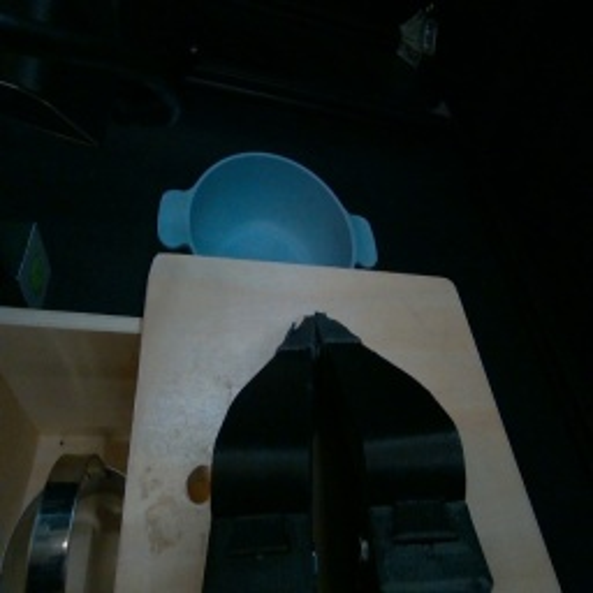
**The point at column 457, row 524 is how far from the camera?
A) 129 mm B) 37 mm C) 239 mm D) 69 mm**
D

**The point at column 471, row 550 is how far from the camera?
A) 23 mm B) 66 mm C) 39 mm D) 113 mm**
B

**The point at column 230, row 469 is how far from the camera?
A) 26 mm B) 43 mm C) 72 mm**
C

**The point at column 360, row 413 is how far from the camera?
A) 82 mm B) 44 mm**
A

**The point at column 237, row 413 is how far from the camera?
A) 291 mm B) 155 mm C) 82 mm**
C

**The point at column 232, row 457 is how far from the camera?
A) 73 mm B) 188 mm C) 117 mm D) 302 mm**
A

